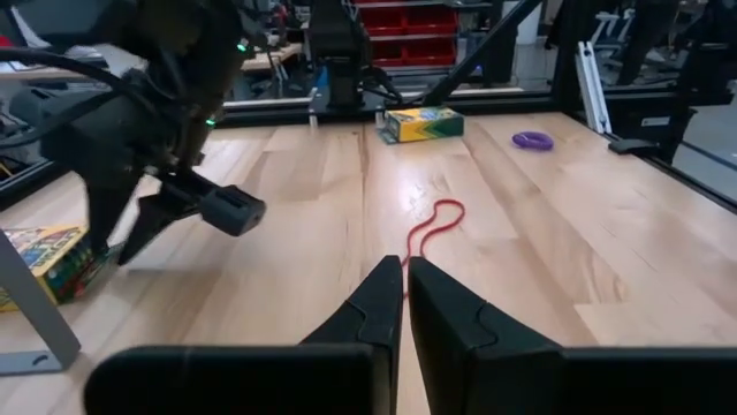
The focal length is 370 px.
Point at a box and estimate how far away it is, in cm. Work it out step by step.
Pixel: (418, 125)
Edges: (382, 128), (463, 120)
Size in pixels = sqrt((463 - 382)^2 + (128 - 120)^2) = 81 px
Physical size ≈ 11.9 cm
Depth = focal length * physical size / size in pixels = 370 * 11.9 / 81 = 54.4 cm
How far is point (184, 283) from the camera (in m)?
0.282
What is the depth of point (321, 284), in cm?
27.5
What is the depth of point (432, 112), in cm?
55.9
